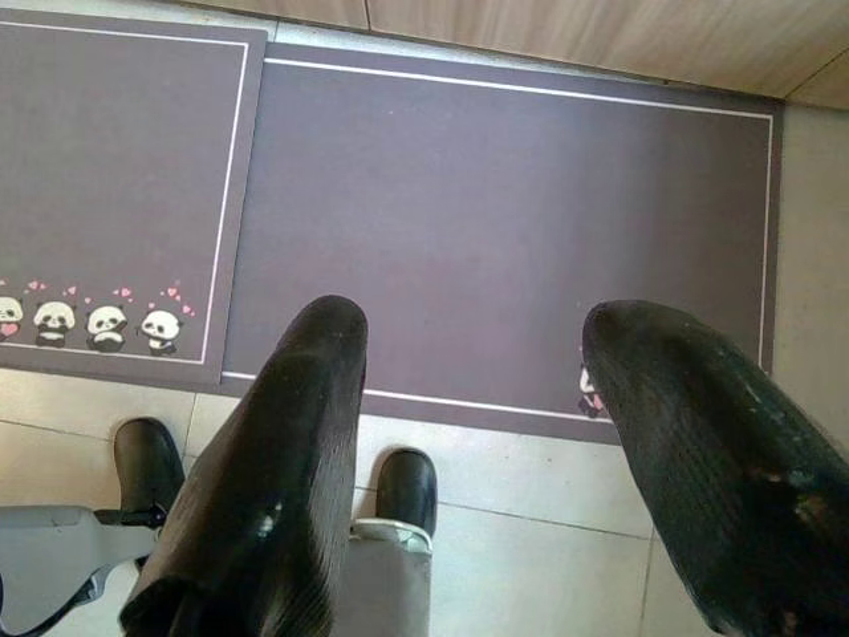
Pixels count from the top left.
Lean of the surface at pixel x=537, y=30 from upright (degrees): 3°
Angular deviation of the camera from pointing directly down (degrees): 5°
